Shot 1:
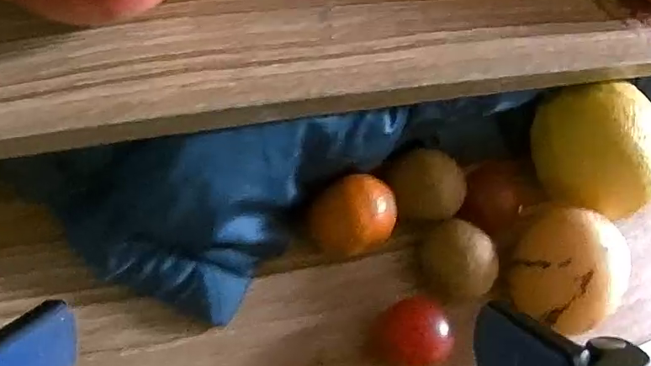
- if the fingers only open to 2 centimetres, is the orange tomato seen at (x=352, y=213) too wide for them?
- Yep
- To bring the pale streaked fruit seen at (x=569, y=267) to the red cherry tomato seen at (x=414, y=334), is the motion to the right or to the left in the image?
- Left
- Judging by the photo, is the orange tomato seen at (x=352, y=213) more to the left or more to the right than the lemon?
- Left
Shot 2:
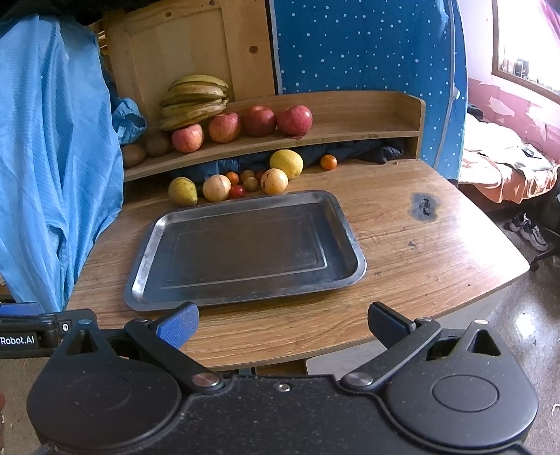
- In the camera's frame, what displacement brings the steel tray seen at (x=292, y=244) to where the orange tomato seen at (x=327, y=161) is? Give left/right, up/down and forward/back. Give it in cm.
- 7.5 centimetres to the right; 16.0 centimetres up; 14.0 centimetres forward
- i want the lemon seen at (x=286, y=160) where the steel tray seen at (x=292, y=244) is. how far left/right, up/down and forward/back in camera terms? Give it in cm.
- 0.7 centimetres to the right; 14.9 centimetres down; 10.1 centimetres back
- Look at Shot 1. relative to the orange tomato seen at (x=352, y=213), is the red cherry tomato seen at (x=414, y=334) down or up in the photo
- Down
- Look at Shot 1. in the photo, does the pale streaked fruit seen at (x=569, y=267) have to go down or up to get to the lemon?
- Up
